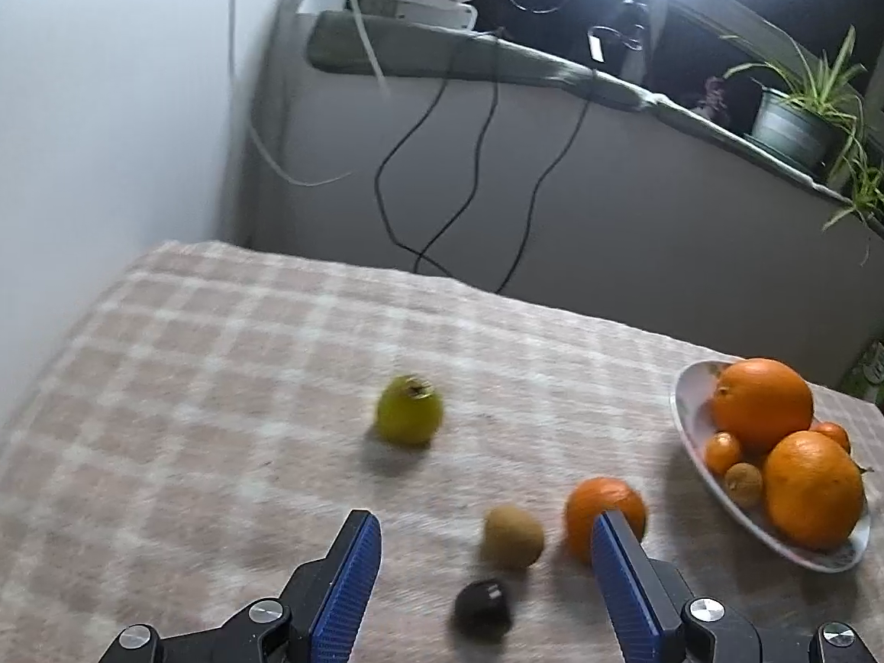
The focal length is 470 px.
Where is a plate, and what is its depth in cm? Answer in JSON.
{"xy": [696, 382], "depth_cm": 30.0}
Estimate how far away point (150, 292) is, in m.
0.253
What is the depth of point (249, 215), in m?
0.545
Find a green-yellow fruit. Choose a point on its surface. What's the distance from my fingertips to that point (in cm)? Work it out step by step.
Where the fingertips would meet: at (486, 521), depth ~ 13.1 cm
Green-yellow fruit: at (408, 405), depth ~ 22.1 cm
Forward = object depth - fingertip depth = 22.1 - 13.1 = 9.0 cm
Right of the fingertips ~ -3.7 cm
Down from the fingertips ~ -3.1 cm
Straight-line distance = sqrt(forward**2 + right**2 + down**2) = sqrt(9.0**2 + (-3.7)**2 + (-3.1)**2) = 10.2 cm
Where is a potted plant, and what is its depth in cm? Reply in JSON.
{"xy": [807, 120], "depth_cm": 51.9}
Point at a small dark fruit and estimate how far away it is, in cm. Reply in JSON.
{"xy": [480, 609], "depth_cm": 16.4}
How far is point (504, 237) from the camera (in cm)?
61.0
